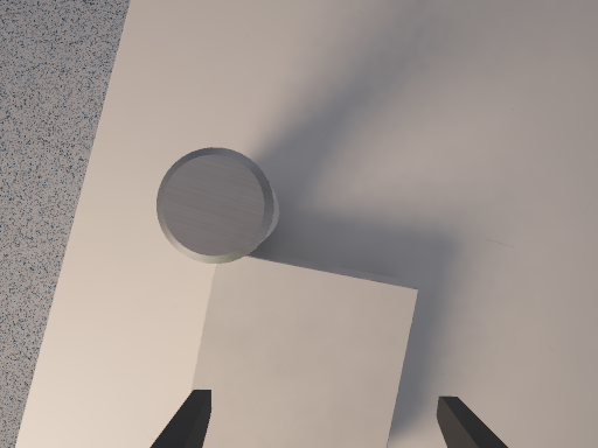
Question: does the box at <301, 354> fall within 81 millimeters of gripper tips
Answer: No

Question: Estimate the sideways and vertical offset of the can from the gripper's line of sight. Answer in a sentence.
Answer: Aiming the tool tip at the can without moving forward requires 44 millimeters to the left and 44 millimeters up.

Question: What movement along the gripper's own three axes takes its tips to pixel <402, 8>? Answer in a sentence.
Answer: Your fingertips get to pixel <402, 8> if you move the hand 74 millimeters to the right, 170 millimeters up and 241 millimeters forward.

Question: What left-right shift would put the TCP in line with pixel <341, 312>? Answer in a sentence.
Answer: The side-to-side move that centers the gripper on pixel <341, 312> is 22 millimeters to the right.

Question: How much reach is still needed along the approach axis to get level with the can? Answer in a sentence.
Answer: Ignoring sideways offset, the can is ahead of the fingertips along the gripper's pointing direction by 73 millimeters.

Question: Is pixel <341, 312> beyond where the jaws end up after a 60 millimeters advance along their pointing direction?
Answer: Yes

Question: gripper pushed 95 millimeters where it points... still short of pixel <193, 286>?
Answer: Yes

